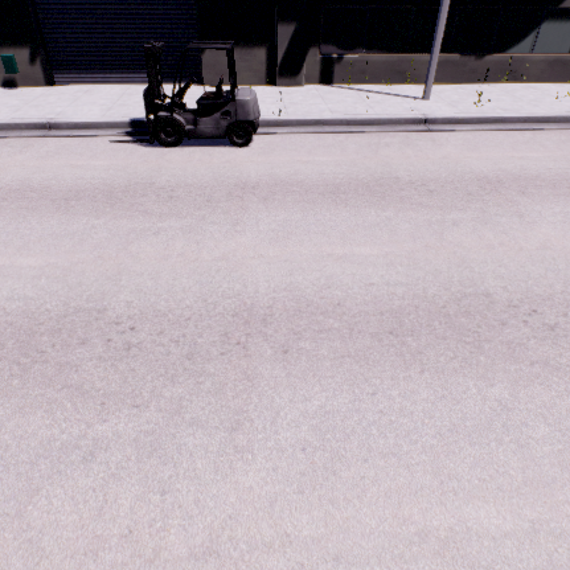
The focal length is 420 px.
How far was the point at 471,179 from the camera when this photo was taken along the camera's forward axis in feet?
28.6

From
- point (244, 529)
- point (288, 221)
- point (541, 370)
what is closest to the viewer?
point (244, 529)

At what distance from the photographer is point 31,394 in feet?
14.2

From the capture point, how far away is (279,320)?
5263 mm

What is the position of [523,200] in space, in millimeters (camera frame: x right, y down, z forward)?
(4477, -1639, 7997)

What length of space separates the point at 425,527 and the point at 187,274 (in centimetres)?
397

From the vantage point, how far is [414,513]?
11.9 ft

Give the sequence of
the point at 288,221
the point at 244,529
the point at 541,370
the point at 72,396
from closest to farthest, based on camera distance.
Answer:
the point at 244,529
the point at 72,396
the point at 541,370
the point at 288,221

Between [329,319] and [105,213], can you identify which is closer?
[329,319]

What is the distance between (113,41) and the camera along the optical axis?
1279cm

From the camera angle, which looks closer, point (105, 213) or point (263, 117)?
point (105, 213)

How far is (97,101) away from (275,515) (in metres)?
12.5

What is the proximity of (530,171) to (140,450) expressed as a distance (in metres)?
9.28

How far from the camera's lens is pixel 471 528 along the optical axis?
355cm

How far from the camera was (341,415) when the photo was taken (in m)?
4.27

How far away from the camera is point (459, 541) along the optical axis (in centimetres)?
347

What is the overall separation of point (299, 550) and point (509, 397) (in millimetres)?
2576

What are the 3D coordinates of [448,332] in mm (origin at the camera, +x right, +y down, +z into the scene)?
(1941, 530, 5196)

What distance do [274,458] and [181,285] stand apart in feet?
8.90

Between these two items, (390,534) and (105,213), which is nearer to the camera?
(390,534)

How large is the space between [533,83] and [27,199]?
16.5m

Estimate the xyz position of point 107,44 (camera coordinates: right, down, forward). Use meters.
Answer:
(-5.79, -7.88, 12.81)

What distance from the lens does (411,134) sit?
35.8 ft
